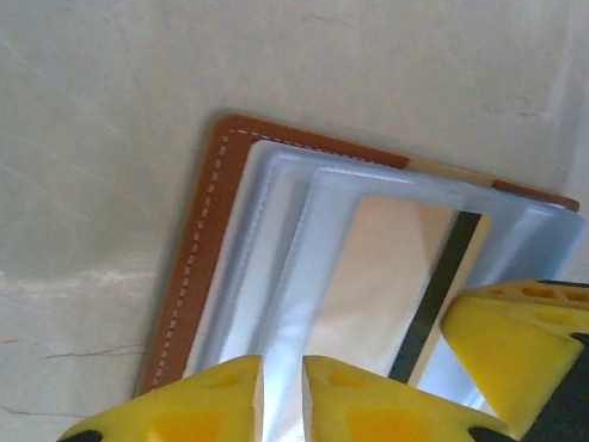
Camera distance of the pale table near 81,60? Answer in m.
0.083
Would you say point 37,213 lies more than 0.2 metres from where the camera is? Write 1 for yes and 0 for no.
0
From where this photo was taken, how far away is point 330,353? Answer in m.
0.152
